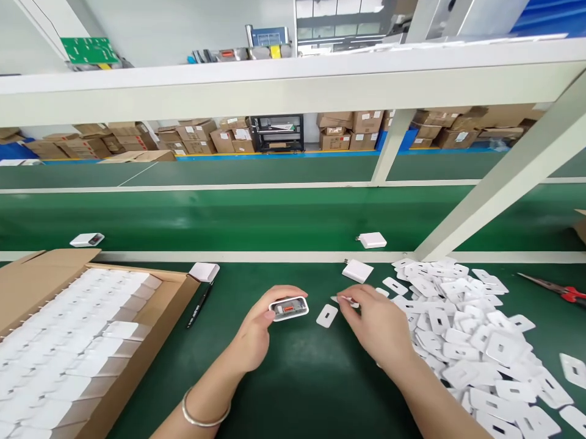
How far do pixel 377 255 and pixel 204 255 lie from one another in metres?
0.455

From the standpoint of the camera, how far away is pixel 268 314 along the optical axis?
25.4 cm

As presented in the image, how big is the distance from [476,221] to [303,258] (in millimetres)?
353

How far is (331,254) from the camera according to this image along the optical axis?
50.4 cm

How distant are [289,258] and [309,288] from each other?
10.8 centimetres

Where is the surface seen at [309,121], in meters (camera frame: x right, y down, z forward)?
(0.241, -1.871, 2.798)

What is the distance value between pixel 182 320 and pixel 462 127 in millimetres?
4134

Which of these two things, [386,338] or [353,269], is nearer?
[386,338]

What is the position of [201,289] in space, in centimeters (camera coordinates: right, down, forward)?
(-20.9, 21.3, 44.2)

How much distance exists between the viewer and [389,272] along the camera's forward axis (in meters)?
0.446

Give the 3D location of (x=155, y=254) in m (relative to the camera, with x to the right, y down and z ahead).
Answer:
(-0.386, 0.132, 0.546)

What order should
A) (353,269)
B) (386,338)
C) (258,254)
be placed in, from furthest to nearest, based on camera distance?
(258,254), (353,269), (386,338)

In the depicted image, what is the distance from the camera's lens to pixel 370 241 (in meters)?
0.503

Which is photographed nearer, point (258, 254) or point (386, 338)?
point (386, 338)

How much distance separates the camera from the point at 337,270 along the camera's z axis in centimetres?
46.0

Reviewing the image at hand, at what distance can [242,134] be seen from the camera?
114.63 inches

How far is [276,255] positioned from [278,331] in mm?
219

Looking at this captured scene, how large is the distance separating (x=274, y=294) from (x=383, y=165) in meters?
0.684

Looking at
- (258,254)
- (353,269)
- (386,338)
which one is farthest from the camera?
(258,254)

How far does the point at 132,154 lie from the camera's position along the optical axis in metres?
1.426

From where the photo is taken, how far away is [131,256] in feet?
1.800

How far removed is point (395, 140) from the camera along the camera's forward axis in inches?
24.27
